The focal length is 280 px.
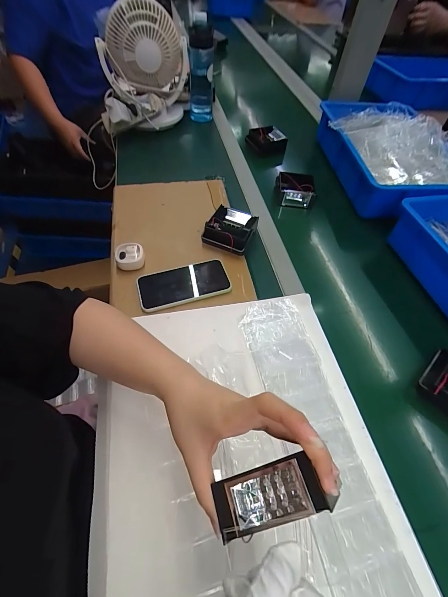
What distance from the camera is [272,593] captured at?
17.8 centimetres

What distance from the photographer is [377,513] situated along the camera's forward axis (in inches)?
12.90

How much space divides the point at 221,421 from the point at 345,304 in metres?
0.643

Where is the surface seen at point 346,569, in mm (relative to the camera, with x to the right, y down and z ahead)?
(129, 285, 298)

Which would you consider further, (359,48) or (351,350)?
(359,48)

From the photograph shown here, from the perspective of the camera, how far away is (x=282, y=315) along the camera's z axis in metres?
0.473

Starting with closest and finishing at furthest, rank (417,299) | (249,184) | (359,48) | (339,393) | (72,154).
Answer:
(339,393) → (417,299) → (249,184) → (359,48) → (72,154)

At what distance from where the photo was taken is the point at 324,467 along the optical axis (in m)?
0.200

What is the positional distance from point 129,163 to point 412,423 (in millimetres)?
1071

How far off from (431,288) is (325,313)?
27.8 centimetres

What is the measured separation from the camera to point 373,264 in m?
0.712

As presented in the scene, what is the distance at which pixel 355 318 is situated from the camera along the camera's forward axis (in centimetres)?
75.1

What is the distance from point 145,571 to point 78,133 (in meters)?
1.329

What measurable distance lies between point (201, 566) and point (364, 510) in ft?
0.630

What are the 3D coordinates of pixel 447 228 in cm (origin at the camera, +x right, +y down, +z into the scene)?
(49.4, -15.6, 62.7)

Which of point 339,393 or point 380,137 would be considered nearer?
point 339,393

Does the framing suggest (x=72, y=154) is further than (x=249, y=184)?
Yes

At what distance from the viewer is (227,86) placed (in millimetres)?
1259

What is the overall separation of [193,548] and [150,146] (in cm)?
95.9

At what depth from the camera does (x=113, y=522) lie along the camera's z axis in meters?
0.318

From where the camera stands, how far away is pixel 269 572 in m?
0.184

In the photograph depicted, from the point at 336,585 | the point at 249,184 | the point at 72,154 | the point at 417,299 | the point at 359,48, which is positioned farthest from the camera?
the point at 72,154

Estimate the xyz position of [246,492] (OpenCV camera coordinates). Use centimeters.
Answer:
(1.9, 16.0, 23.4)
